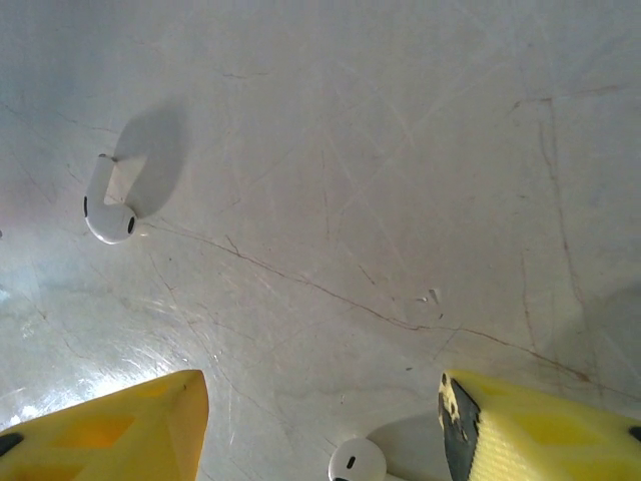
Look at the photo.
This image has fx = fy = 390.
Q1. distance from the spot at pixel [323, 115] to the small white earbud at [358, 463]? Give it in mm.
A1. approx 98 millimeters

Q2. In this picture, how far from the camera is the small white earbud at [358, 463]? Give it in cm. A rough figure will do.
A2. The depth is 11 centimeters.

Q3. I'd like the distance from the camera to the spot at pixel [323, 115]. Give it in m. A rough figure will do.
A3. It's 0.10 meters away.

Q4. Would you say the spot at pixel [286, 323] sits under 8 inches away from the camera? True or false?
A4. True.

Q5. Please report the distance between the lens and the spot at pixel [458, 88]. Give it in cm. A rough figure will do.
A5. I'd say 8 centimeters.

